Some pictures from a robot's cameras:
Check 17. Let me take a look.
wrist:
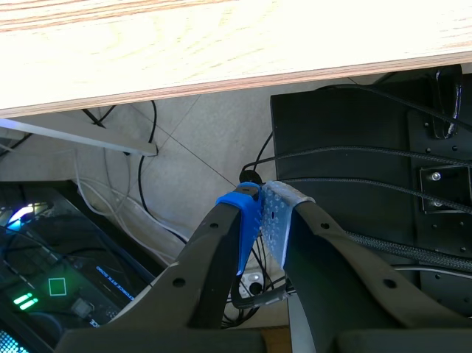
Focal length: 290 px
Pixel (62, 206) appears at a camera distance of 791 millimetres.
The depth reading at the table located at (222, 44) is 134 millimetres.
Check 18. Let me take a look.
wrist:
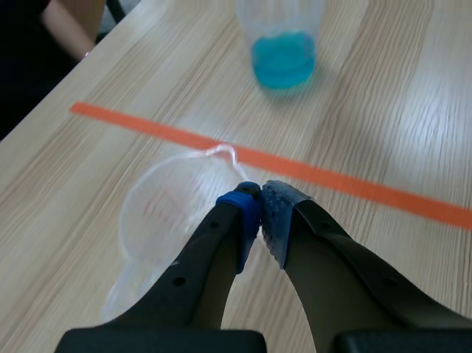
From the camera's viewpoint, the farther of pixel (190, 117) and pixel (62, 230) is pixel (190, 117).
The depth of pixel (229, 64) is 395 millimetres.
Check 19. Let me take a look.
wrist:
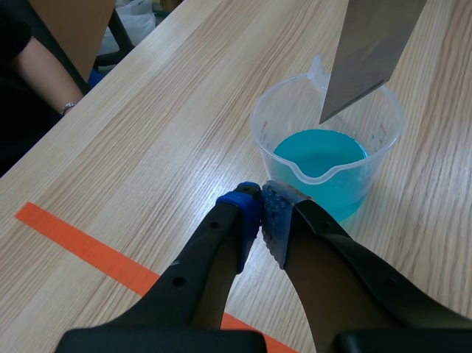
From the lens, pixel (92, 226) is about 273 millimetres away.
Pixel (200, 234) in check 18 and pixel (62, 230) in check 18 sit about 282 millimetres from each other.
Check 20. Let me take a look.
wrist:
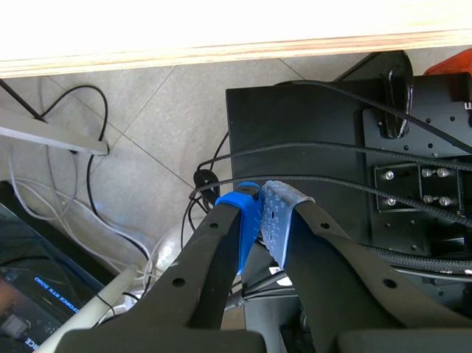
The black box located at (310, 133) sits 348 millimetres from the camera.
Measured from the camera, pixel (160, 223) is 836 millimetres away.
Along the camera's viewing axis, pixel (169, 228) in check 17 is 892 millimetres out.
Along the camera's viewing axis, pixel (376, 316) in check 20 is 60 millimetres out.
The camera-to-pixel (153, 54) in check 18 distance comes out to 440 millimetres.
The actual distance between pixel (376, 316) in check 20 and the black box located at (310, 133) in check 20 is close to 306 millimetres.
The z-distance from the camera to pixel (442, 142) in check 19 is 261 millimetres.
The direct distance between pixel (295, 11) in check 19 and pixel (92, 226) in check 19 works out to 398 millimetres.
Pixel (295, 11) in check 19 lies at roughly 423 millimetres from the camera.
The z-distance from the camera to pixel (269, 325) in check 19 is 202 millimetres.
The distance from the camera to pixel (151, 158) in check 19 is 309 millimetres.
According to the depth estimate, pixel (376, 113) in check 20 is 341 millimetres from the camera.
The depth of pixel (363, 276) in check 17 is 66 millimetres.
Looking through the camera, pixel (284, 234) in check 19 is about 107 millimetres away.
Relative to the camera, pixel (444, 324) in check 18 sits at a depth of 53 millimetres.
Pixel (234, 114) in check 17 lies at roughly 863 millimetres from the camera.
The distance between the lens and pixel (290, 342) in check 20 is 320 millimetres.
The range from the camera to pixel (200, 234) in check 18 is 86 millimetres.
